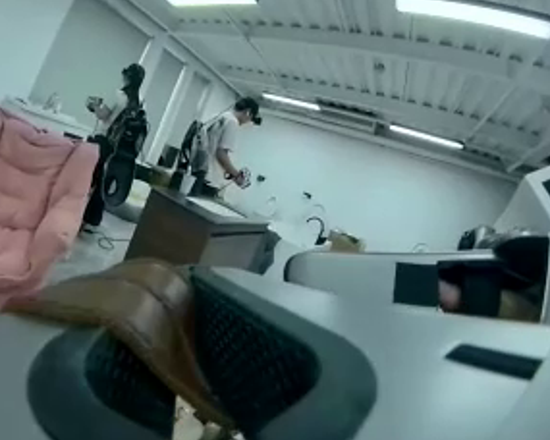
How far away does the surface at x=300, y=97 sit from the point where this was shot? 5.00 meters
What's the range from the camera to the surface at x=271, y=174? 5.92 meters
Depth comparison between the pink armchair located at x=0, y=207 and the surface at x=242, y=80: which is farther? The surface at x=242, y=80
Tell me the distance between the camera and the surface at x=37, y=6. 1.87 meters
How far from the camera would you say the surface at x=83, y=8 is? 2.43 meters
